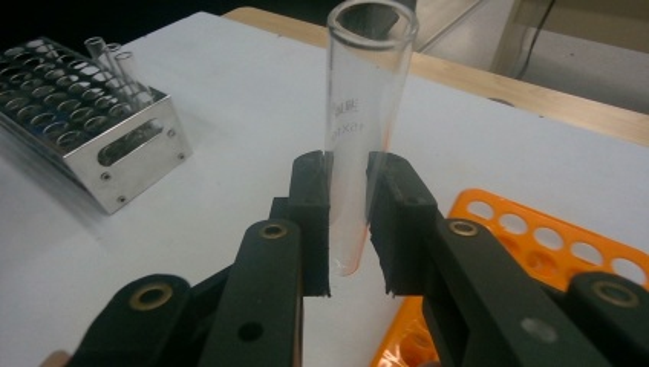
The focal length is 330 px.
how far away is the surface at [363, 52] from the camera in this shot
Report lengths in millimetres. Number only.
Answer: 60
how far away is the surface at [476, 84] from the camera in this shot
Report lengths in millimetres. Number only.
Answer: 460
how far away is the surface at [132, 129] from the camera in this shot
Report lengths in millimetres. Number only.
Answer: 290
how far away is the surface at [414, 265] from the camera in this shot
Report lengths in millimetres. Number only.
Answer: 82
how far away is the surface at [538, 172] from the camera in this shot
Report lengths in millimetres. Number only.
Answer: 322
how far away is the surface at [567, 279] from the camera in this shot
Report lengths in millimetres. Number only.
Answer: 200
